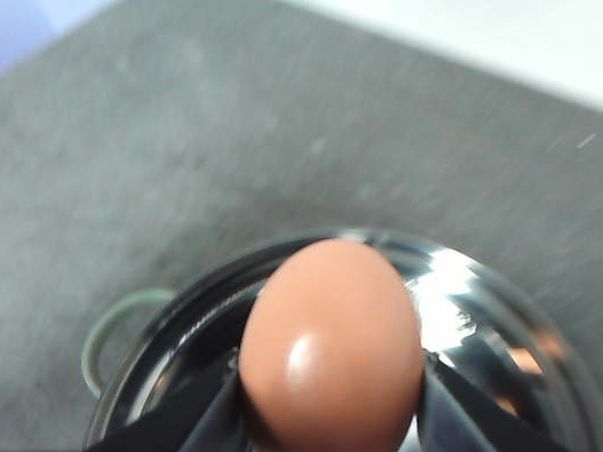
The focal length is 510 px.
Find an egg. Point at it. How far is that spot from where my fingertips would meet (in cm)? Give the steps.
Where the fingertips would meet: at (336, 362), depth ≈ 13.4 cm
Egg: at (330, 362), depth ≈ 10.1 cm
Ahead = object depth - fingertip depth = 10.1 - 13.4 = -3.3 cm
Right of the fingertips ≈ -0.1 cm
Down from the fingertips ≈ -0.6 cm
Total distance = √(ahead² + right² + down²) = √((-3.3)² + (-0.1)² + (-0.6)²) = 3.4 cm
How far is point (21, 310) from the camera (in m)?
0.449
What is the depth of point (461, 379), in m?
0.112
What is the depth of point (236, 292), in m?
0.280
